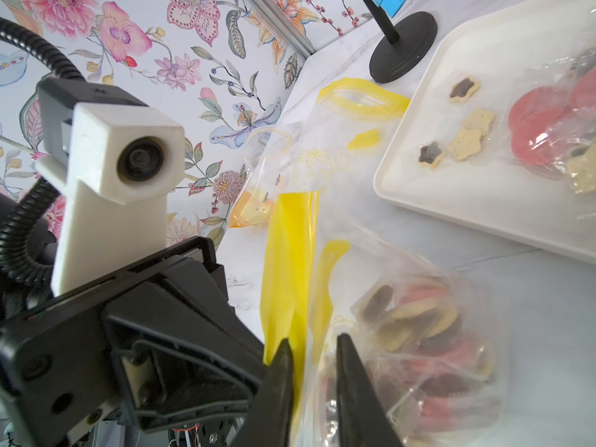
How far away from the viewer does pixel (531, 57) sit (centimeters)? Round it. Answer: 22 cm
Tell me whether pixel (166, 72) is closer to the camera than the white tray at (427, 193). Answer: Nope
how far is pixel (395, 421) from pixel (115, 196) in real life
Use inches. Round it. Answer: 8 in
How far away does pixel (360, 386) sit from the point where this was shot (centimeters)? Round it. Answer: 7 cm
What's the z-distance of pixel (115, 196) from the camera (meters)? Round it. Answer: 0.10 m
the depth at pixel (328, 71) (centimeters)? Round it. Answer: 57 cm
